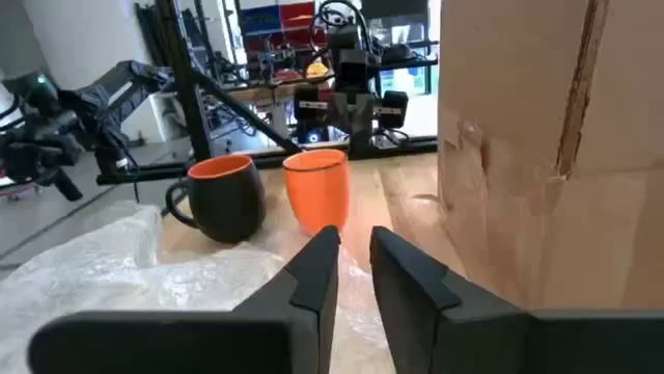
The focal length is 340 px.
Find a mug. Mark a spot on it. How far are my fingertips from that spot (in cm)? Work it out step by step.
Where the fingertips would meet: at (365, 245), depth ≈ 10.9 cm
Mug: at (222, 185), depth ≈ 39.0 cm
Ahead = object depth − fingertip depth = 39.0 − 10.9 = 28.1 cm
Right of the fingertips ≈ -13.8 cm
Down from the fingertips ≈ -2.2 cm
Total distance = √(ahead² + right² + down²) = √(28.1² + (-13.8)² + (-2.2)²) = 31.4 cm
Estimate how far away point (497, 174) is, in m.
0.265
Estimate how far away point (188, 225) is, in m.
0.456
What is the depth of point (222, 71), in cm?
215.1
